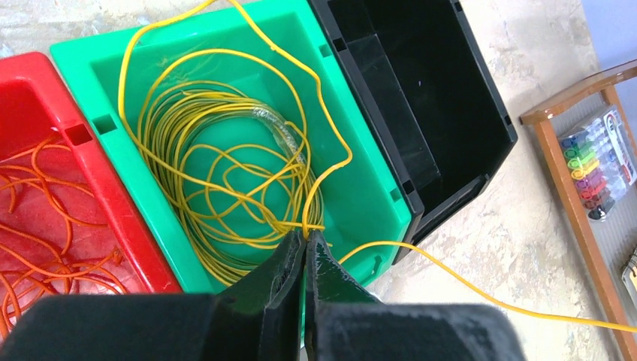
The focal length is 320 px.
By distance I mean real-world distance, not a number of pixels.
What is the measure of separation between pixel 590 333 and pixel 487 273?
7.42 inches

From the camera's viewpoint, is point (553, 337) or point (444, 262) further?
point (553, 337)

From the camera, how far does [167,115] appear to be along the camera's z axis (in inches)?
7.56

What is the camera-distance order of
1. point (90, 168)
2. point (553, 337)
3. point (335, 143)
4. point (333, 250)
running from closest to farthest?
point (90, 168), point (335, 143), point (333, 250), point (553, 337)

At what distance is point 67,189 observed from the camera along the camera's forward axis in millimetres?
179

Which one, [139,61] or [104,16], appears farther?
[104,16]

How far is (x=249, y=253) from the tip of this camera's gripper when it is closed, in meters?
0.08

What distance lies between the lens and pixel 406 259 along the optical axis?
0.916ft

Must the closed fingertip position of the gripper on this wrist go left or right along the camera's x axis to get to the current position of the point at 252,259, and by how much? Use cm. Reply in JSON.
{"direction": "left", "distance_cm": 3.9}

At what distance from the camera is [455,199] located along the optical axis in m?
0.25

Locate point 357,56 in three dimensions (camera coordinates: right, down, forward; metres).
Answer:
(0.030, -0.110, 0.279)

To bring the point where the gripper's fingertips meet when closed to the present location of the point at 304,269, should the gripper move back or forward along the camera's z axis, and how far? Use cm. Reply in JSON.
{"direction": "back", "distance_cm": 4.9}

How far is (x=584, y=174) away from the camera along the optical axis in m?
0.36

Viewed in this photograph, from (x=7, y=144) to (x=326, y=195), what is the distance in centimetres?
17.6

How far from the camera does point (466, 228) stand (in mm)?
315

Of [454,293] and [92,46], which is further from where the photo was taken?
[454,293]

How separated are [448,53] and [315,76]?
0.407 ft

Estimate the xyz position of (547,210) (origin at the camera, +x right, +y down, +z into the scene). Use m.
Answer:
(0.262, 0.031, 0.374)

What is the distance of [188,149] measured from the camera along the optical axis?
0.20 meters

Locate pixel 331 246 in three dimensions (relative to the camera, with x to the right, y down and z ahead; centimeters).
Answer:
(0.6, 4.7, 24.4)

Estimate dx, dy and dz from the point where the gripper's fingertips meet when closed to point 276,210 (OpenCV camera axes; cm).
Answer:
(-2.5, -0.6, 8.0)

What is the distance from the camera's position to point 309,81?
18.6 centimetres

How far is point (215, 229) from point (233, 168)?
0.138ft

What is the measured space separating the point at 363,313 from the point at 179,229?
121 millimetres

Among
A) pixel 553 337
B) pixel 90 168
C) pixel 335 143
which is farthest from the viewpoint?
pixel 553 337

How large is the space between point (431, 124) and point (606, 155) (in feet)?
0.84

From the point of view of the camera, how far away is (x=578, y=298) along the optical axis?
38.0cm
